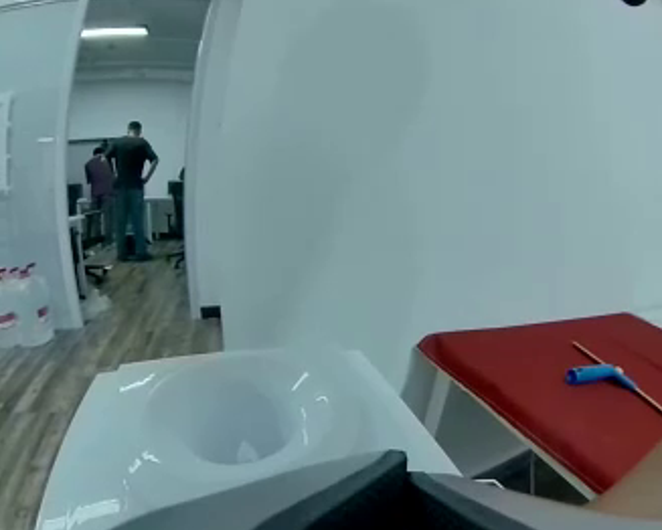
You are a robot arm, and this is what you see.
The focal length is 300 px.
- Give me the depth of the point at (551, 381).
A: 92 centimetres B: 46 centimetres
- B: 46 centimetres
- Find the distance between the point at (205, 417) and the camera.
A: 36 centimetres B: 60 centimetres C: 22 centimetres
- C: 22 centimetres
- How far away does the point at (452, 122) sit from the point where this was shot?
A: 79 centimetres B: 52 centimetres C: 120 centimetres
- B: 52 centimetres
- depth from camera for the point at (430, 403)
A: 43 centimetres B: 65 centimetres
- B: 65 centimetres
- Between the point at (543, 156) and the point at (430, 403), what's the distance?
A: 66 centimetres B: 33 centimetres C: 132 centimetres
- A: 66 centimetres
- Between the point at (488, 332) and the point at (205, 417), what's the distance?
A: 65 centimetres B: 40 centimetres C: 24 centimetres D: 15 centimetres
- A: 65 centimetres
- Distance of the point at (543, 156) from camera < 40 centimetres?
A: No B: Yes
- A: No
